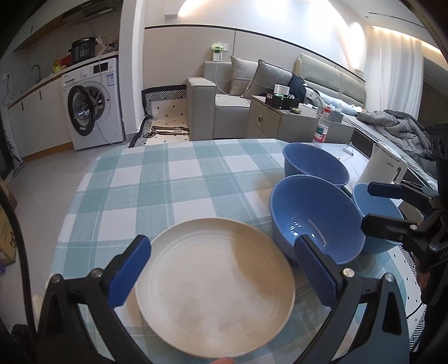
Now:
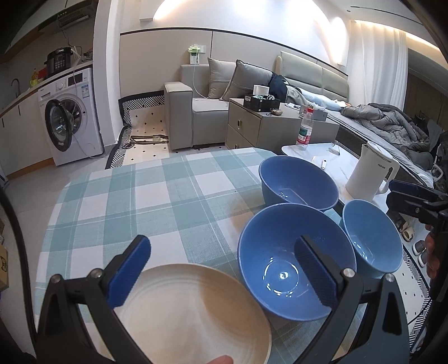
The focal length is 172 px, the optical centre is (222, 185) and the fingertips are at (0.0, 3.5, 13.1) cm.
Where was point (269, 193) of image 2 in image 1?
[292, 170]
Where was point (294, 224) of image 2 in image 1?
[313, 195]
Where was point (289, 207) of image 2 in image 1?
[309, 179]
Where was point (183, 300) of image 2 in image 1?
[216, 253]
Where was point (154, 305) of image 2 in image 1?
[186, 257]
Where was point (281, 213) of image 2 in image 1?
[302, 183]
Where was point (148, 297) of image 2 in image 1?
[181, 249]
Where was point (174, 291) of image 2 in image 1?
[207, 244]
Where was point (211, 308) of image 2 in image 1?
[241, 261]
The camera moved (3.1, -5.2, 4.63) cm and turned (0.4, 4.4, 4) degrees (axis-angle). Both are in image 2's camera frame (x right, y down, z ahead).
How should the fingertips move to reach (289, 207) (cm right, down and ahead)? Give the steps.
Same point in image 1: (309, 179)
Lens distortion: too large to triangulate
Estimated depth: about 23.9 cm
Right of the camera: about 9.8 cm
Down from the camera: about 3.2 cm
From the fingertips = (right, down, depth) - fingertips = (9.8, 3.2, 23.9) - (0.0, 3.5, 13.1) = (9.8, -0.3, 10.8) cm
Between the fingers? no
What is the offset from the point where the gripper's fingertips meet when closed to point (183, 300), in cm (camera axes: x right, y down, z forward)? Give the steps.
Same point in image 1: (216, 253)
Lens distortion: too large to triangulate
Estimated depth: about 19.3 cm
Right of the camera: about -5.3 cm
Down from the camera: about 15.7 cm
From the fingertips = (right, down, depth) - fingertips = (-5.3, 15.7, 19.3) - (0.0, 3.5, 13.1) = (-5.3, 12.2, 6.2) cm
Between the fingers? no
